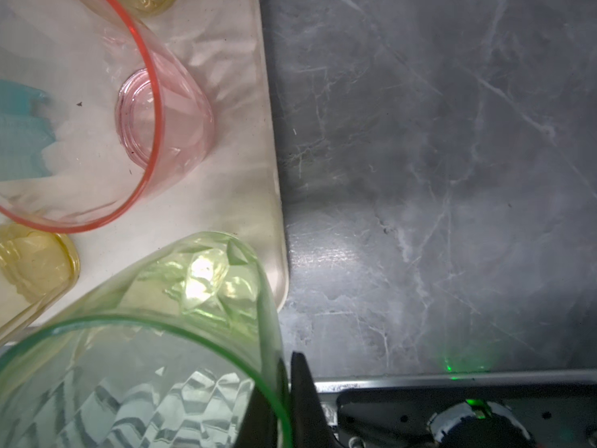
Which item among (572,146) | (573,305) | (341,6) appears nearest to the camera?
(341,6)

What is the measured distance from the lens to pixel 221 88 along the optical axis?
0.541 feet

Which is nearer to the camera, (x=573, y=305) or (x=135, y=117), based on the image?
(x=135, y=117)

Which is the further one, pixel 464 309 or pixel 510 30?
pixel 464 309

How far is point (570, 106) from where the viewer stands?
17.1cm

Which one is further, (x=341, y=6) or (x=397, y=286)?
(x=397, y=286)

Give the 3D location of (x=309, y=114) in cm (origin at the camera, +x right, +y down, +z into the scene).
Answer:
(0.7, -6.6, 17.2)

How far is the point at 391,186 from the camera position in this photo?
184 millimetres

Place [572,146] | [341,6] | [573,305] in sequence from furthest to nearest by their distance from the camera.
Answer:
[573,305]
[572,146]
[341,6]

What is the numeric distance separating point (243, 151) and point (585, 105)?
210 mm

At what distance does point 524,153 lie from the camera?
17.8cm

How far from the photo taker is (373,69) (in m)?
0.17

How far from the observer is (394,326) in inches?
8.25

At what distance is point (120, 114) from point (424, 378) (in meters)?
0.28

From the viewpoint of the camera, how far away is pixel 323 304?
0.21 m

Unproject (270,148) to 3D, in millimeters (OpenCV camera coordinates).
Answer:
(-18, -46, 173)

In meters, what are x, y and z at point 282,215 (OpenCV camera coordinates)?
(-0.012, -0.006, 0.188)

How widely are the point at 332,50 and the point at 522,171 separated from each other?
0.14 m

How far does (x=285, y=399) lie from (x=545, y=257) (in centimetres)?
21.0

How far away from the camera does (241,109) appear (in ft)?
0.55

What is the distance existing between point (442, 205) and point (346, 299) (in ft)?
0.29

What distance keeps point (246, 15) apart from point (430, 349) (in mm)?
249

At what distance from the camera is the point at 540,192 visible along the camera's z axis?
18.5 cm
